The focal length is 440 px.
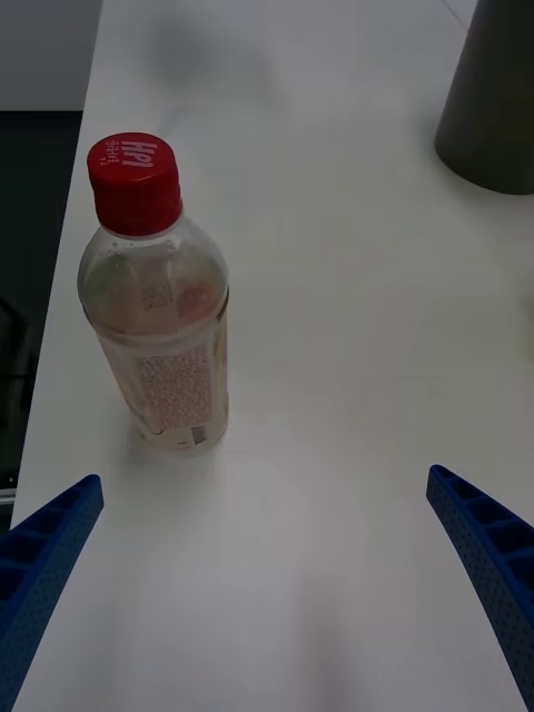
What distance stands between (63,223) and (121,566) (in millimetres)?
309

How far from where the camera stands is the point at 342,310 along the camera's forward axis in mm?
380

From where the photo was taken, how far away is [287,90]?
57.4 centimetres

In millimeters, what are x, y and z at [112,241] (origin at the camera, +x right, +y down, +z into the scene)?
(-55, -43, 161)

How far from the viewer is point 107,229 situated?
158mm

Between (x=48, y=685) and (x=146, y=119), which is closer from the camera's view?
(x=48, y=685)

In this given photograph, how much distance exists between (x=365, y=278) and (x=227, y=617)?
0.968ft

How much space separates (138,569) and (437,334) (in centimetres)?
29.3

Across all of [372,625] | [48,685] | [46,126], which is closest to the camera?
[48,685]

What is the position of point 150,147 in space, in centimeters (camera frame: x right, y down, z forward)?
(-3.8, -7.3, 14.9)

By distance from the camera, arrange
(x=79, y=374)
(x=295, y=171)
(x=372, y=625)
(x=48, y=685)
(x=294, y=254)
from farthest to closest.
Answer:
(x=295, y=171), (x=294, y=254), (x=79, y=374), (x=372, y=625), (x=48, y=685)

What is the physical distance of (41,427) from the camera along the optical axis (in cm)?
29.4

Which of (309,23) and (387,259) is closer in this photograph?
(387,259)

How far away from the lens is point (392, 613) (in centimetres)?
25.7

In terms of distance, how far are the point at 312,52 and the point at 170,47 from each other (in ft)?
0.67

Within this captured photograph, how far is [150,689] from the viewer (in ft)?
0.73

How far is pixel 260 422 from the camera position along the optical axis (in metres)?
0.31

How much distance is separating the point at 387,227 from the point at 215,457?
29.7 cm

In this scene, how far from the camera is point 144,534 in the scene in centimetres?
26.4

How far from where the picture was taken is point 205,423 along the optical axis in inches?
10.37

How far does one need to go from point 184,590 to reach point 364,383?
19.3 centimetres

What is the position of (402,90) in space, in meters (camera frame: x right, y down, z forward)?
(0.194, -0.374, 0.602)
